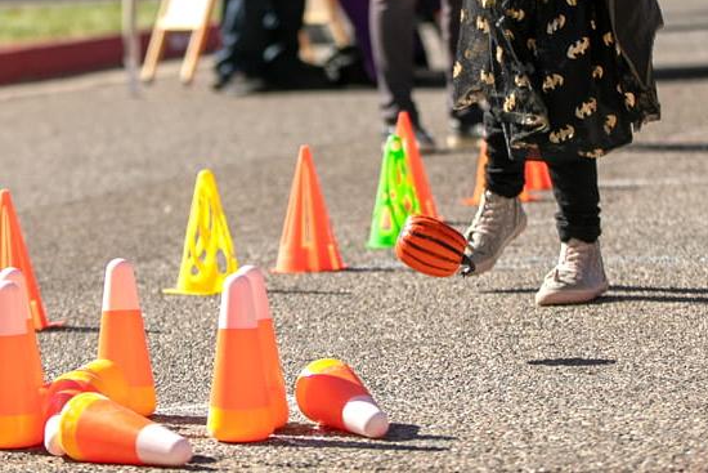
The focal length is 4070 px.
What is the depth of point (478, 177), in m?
13.370
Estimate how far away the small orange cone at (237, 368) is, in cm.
783.0
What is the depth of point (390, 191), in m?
12.589
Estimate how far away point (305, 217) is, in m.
11.883
